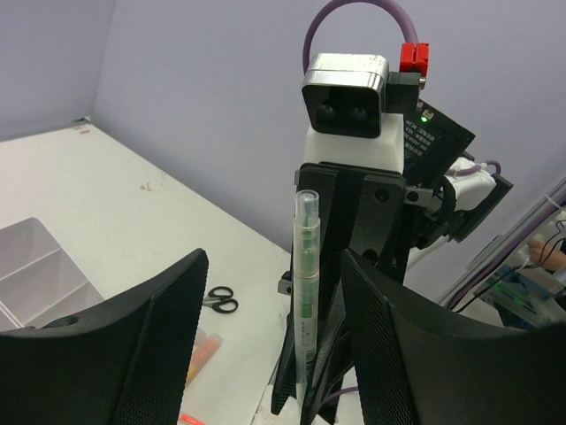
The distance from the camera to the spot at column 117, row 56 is 84.5cm.
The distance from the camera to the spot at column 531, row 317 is 117.4cm.
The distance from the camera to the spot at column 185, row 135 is 87.0cm.
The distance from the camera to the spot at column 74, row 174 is 71.9cm.
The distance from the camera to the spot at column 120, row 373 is 7.5cm.
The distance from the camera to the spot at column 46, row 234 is 43.5cm.
